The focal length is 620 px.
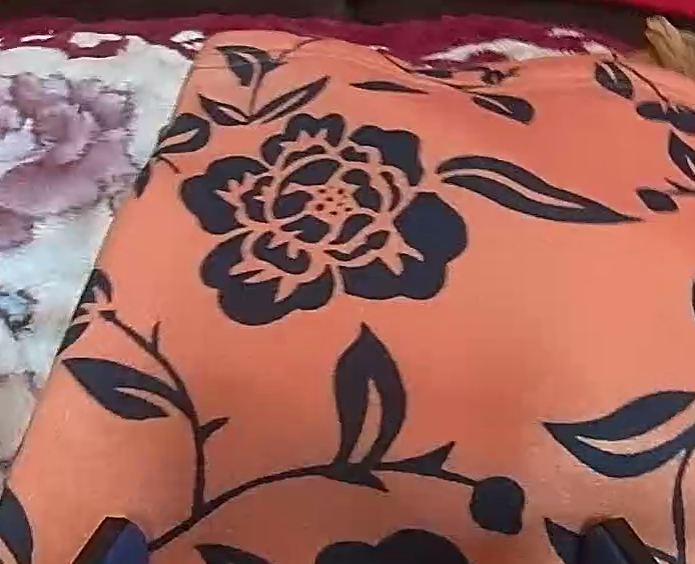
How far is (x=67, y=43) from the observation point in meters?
0.302

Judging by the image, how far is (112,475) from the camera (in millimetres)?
114

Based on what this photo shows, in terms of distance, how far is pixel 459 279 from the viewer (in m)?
0.135

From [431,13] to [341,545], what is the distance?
347 millimetres

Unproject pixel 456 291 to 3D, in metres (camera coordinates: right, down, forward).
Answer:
(0.024, 0.002, 0.134)

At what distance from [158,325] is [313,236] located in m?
0.044

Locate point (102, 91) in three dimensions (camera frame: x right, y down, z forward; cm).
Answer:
(-11.4, -9.2, 26.6)

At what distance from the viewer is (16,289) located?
0.183m

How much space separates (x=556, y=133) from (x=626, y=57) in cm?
9.4

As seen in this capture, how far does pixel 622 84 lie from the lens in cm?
19.5

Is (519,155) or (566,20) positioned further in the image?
(566,20)

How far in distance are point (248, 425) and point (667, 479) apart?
83 mm

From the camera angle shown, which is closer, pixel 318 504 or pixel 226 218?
pixel 318 504

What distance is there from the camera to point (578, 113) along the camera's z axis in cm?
17.9

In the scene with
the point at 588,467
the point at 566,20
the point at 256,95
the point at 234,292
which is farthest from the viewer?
the point at 566,20

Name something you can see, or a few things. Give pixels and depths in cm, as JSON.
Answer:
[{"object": "orange cloth", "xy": [562, 312], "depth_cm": 12.6}]

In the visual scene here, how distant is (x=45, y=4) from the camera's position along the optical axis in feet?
1.220

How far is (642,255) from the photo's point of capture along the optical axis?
13.3 cm
